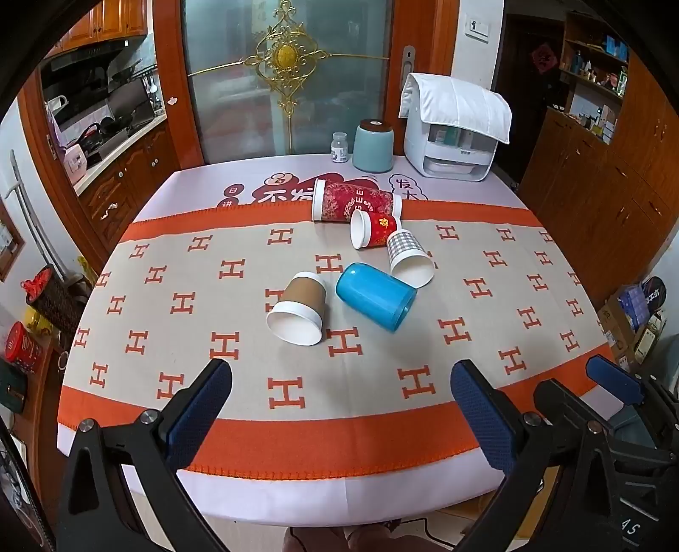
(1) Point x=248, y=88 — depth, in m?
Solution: That's 0.598 m.
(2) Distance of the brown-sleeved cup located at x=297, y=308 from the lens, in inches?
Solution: Depth: 12.8 in.
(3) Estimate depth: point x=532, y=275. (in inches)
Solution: Somewhere near 18.4 in.
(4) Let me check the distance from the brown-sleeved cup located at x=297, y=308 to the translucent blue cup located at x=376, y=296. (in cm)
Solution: That's roughly 10.8 cm.
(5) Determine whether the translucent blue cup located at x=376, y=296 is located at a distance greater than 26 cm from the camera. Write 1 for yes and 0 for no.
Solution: 1
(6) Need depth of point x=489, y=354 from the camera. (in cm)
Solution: Roughly 35.8 cm.
